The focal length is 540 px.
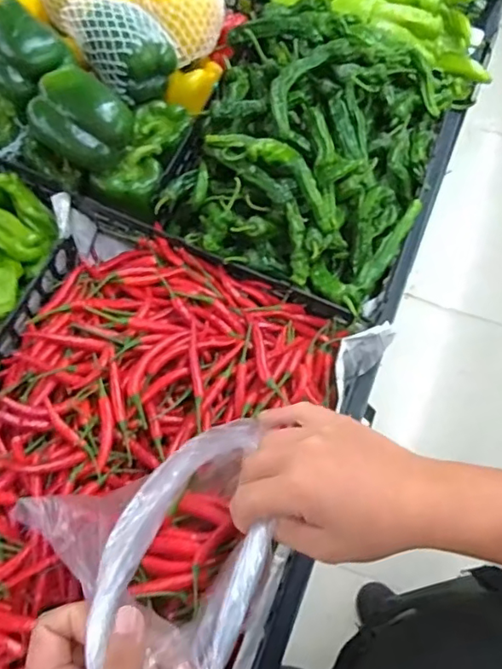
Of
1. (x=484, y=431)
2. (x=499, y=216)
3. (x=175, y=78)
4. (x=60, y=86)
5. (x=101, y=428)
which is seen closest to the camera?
(x=101, y=428)

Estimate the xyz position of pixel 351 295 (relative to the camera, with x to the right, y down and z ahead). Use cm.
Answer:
(11.6, -4.5, 60.3)

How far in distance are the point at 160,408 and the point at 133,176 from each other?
0.901 ft

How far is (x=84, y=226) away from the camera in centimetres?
67.1

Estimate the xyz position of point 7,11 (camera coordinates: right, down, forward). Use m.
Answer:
(-0.255, -0.341, 0.579)

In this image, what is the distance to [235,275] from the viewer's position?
2.031 feet

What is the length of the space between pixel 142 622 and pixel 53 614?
0.054 metres

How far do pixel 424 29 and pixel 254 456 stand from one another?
0.734 m

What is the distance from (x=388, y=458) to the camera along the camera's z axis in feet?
1.085

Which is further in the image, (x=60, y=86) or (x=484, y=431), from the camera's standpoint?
(x=484, y=431)

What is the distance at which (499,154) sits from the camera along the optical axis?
7.163ft

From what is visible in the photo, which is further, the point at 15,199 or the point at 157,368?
the point at 15,199

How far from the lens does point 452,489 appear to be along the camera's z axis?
315 mm

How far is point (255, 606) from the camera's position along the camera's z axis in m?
0.466

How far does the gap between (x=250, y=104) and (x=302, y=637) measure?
123.8 centimetres

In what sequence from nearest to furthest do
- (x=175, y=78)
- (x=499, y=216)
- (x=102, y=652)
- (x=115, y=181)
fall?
(x=102, y=652)
(x=115, y=181)
(x=175, y=78)
(x=499, y=216)

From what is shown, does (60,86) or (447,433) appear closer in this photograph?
(60,86)

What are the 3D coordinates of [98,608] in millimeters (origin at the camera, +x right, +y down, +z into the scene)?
(-87, 158, 323)

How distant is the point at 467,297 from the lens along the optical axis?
204.1cm

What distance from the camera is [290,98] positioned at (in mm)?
622

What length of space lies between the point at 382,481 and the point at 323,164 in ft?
1.391

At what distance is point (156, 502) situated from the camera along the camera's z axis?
37.7 cm

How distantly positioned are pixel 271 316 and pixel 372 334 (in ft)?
0.377
